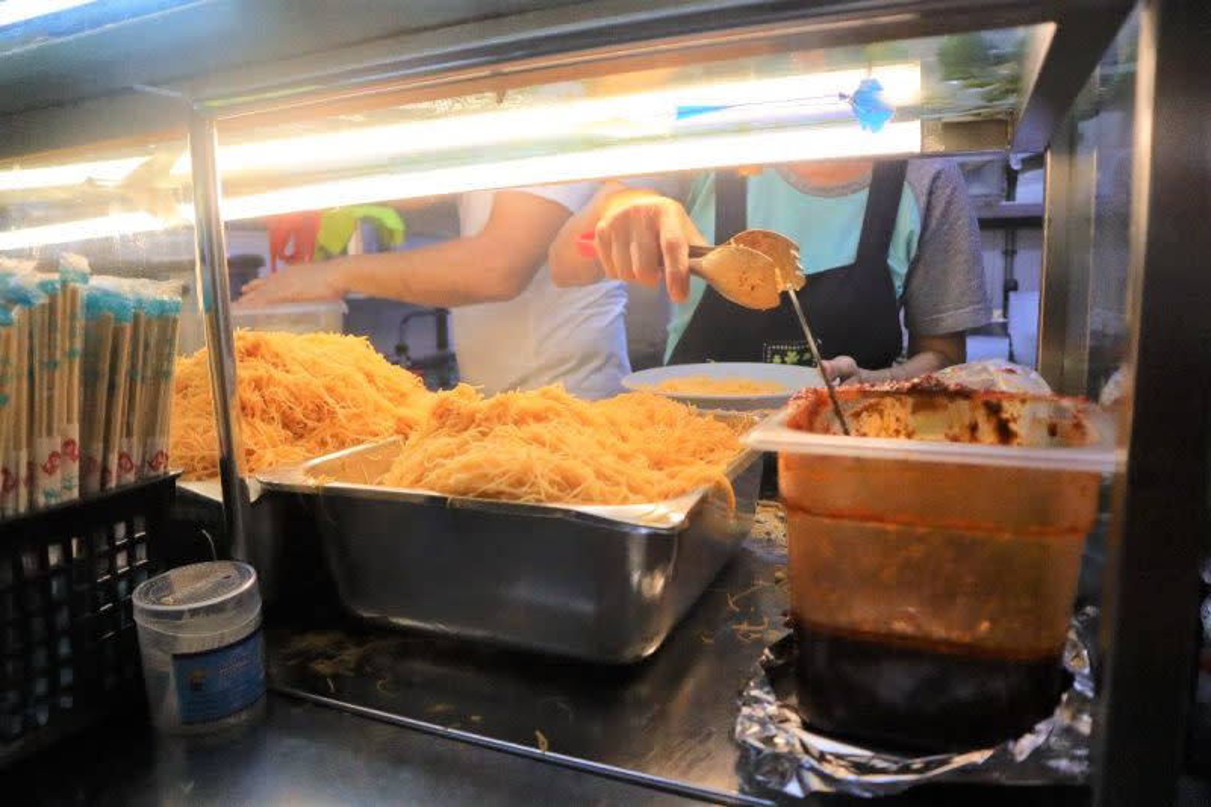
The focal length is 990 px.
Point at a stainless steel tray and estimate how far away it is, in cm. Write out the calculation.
Pixel: (518, 559)
Edge pixels: (259, 477), (713, 573)
Size in pixels = sqrt((713 - 259)**2 + (573 - 477)**2) = 464 px
Physical size ~ 40.1 cm
Depth = focal length * physical size / size in pixels = 990 * 40.1 / 464 = 85.6 cm
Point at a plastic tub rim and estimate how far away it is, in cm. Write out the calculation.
Pixel: (933, 450)
Edge pixels: (742, 438), (1120, 459)
Size in pixels = sqrt((1120 - 742)**2 + (459 - 438)**2) = 379 px
Physical size ~ 24.3 cm
Depth = focal length * physical size / size in pixels = 990 * 24.3 / 379 = 63.5 cm
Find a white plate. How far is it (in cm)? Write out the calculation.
Pixel: (728, 371)
Edge pixels: (622, 382), (822, 383)
Size in pixels = sqrt((822 - 622)**2 + (383 - 382)**2) = 200 px
Physical size ~ 27.1 cm
Depth = focal length * physical size / size in pixels = 990 * 27.1 / 200 = 134.1 cm
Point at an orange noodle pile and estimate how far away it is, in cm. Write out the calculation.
Pixel: (565, 447)
Edge pixels: (401, 450), (737, 447)
Size in pixels = sqrt((737 - 401)**2 + (450 - 447)**2) = 336 px
Physical size ~ 32.5 cm
Depth = focal length * physical size / size in pixels = 990 * 32.5 / 336 = 95.8 cm
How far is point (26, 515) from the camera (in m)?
0.745
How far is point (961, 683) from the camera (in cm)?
66.5
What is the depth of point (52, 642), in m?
0.776
